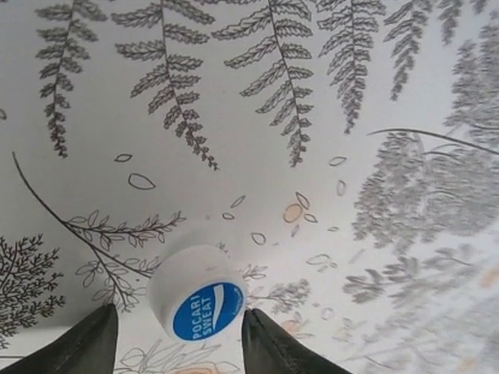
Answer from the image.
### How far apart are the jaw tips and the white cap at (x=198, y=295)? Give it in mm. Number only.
13

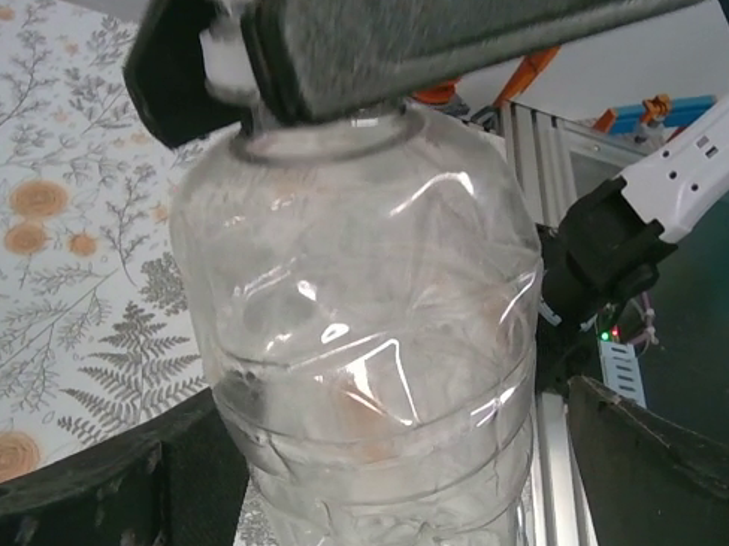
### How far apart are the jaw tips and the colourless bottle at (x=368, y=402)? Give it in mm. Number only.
62

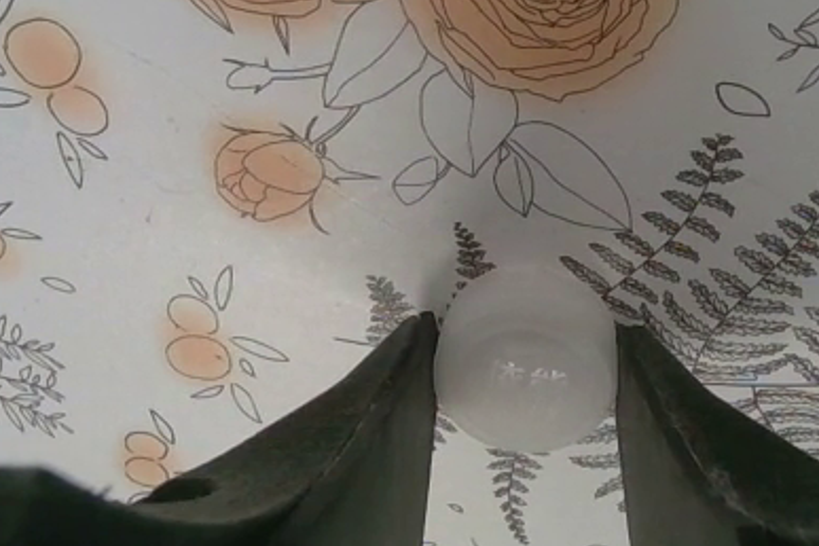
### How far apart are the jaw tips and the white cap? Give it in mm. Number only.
16

